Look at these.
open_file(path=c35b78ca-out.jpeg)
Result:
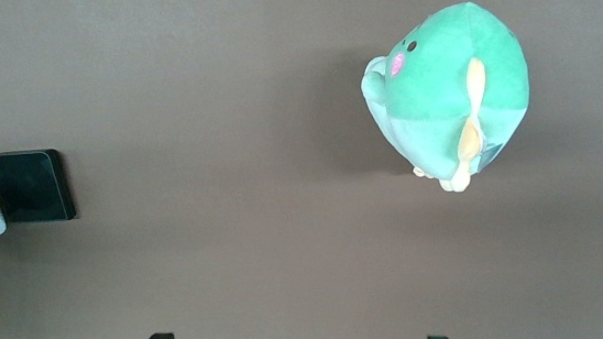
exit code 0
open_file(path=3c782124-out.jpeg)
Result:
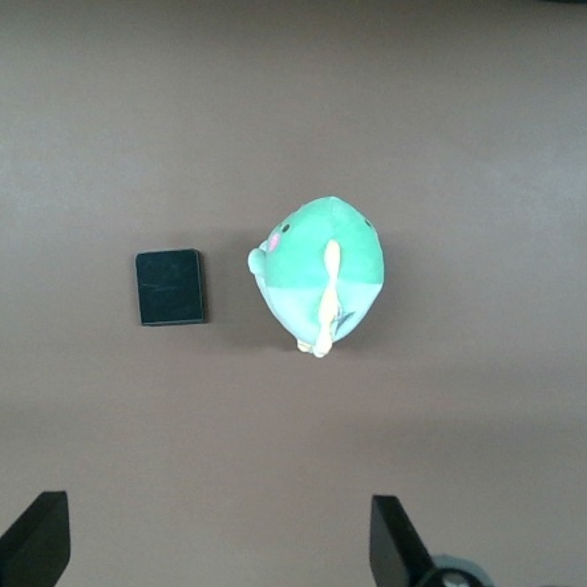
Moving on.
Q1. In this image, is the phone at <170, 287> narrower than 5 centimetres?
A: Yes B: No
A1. B

